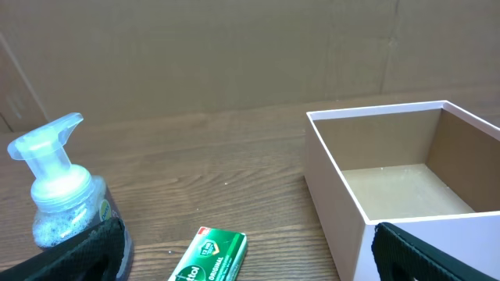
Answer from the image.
(1) Does a leftward translation of the gripper move it toward the green packet at (211,261)? Reply YES or NO.
Solution: YES
(2) Is the spray bottle at (72,197) currently to the right of your hand? Reply YES or NO.
Solution: NO
(3) The green packet at (211,261) won't move. To reach it, does the spray bottle at (72,197) go up or down in the image?
Solution: down
(4) Would the fingertips end up short of the green packet at (211,261) if the gripper moved forward exactly 40 mm? Reply YES or NO.
Solution: YES
